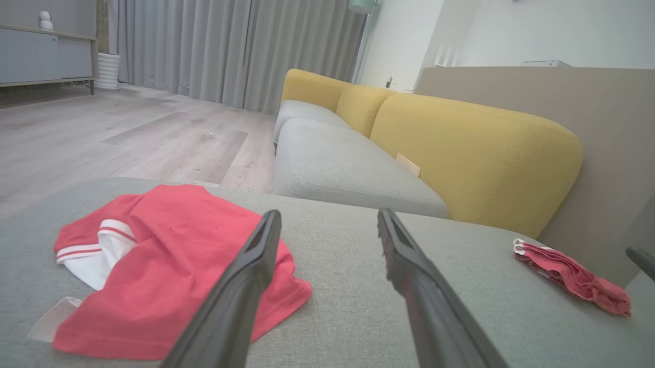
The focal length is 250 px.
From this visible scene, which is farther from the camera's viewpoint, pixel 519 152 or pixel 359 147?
pixel 359 147

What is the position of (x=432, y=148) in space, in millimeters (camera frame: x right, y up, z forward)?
(439, 194, 1047)

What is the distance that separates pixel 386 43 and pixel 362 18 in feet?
3.813

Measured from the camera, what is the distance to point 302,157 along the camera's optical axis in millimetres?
853

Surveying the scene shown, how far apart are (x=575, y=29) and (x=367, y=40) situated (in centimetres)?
250.5

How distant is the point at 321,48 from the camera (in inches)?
133.14

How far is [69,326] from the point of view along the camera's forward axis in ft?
0.554

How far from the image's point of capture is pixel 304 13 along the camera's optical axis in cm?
317.4

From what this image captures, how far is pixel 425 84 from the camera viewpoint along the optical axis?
69.41 inches

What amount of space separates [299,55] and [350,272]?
367.7cm

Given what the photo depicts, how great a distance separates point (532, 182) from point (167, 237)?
914mm

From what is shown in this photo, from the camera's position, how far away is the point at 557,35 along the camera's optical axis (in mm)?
1153

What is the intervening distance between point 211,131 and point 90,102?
3.334ft

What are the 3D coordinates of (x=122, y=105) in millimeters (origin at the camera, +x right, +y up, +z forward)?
(-1829, 800, 2156)

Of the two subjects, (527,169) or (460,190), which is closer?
(527,169)

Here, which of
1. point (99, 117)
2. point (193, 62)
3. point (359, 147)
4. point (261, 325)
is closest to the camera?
point (261, 325)

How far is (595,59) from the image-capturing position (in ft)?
3.223

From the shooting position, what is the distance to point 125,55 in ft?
9.917

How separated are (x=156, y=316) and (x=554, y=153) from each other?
967 millimetres

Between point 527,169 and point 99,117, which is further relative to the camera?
point 99,117

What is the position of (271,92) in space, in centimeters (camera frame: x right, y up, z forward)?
(-79.1, 145.4, 351.1)

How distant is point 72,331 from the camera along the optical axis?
0.554 feet

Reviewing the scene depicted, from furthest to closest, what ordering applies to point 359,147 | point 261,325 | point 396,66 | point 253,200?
point 396,66 → point 359,147 → point 253,200 → point 261,325
